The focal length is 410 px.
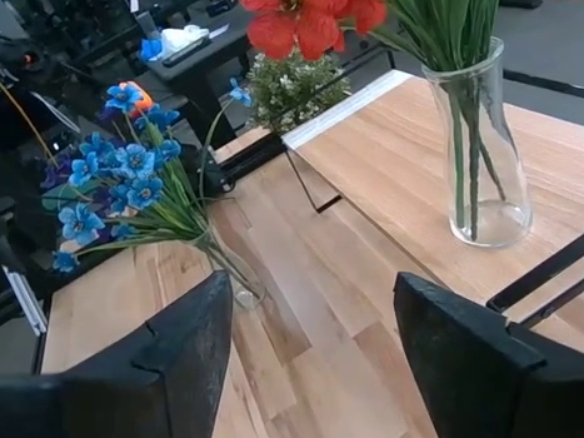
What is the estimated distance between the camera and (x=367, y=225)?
59.4 centimetres

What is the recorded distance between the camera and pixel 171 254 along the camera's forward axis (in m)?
0.74

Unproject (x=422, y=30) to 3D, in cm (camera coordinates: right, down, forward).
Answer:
(7.1, -10.3, 22.0)

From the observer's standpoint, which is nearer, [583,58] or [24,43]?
[24,43]

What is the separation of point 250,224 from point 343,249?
199mm

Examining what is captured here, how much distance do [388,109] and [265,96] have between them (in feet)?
0.75

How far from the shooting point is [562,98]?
77.77 inches

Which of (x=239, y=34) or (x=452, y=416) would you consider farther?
(x=239, y=34)

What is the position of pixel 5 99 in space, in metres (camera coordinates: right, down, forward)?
(-2.172, -0.905, 2.971)

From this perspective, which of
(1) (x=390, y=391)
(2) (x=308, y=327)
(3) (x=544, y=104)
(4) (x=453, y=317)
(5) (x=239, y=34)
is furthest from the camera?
(3) (x=544, y=104)

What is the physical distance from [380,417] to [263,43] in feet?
1.19

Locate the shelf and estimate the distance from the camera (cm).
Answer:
(574,179), 31.8 cm

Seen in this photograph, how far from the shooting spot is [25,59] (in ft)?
1.80

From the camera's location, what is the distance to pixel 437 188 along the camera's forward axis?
37.4 cm

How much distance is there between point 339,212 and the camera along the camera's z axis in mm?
642

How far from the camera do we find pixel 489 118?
0.832 ft

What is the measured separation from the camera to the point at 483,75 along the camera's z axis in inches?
9.10

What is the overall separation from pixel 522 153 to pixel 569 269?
144 mm
